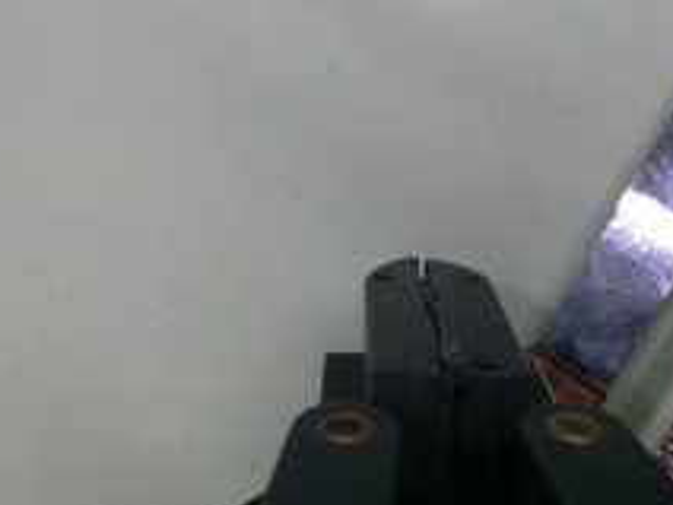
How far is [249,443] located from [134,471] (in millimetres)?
20

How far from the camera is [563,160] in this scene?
0.12m

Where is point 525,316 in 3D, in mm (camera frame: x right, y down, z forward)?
(31, 10, 111)

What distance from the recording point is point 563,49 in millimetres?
122

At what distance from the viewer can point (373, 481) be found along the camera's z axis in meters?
0.06

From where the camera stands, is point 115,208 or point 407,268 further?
point 115,208

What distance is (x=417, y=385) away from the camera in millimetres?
74

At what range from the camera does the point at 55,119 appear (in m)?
0.14

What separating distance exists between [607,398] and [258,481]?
5.7cm

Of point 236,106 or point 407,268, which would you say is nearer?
point 407,268

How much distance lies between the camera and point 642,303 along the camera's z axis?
0.345ft

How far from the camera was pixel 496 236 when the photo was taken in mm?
115

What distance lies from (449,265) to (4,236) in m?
0.08

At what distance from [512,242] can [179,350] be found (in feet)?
0.20

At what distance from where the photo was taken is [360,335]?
0.11 meters

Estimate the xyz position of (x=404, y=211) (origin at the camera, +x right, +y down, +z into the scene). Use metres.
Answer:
(0.012, -0.007, 0.119)

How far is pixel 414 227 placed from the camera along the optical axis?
11.8cm

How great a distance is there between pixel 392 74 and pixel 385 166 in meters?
0.02

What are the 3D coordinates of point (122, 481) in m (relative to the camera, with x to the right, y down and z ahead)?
(-0.036, 0.038, 0.115)
